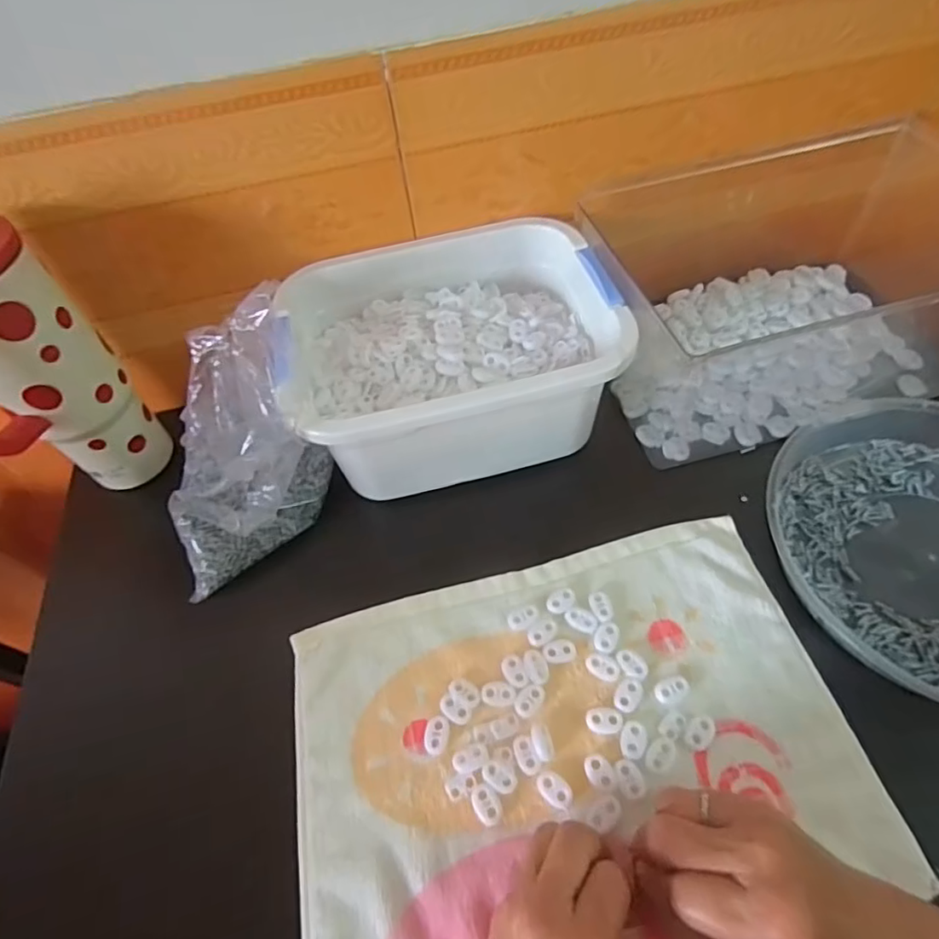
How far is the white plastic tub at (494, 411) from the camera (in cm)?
45.9
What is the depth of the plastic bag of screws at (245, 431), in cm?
40.9
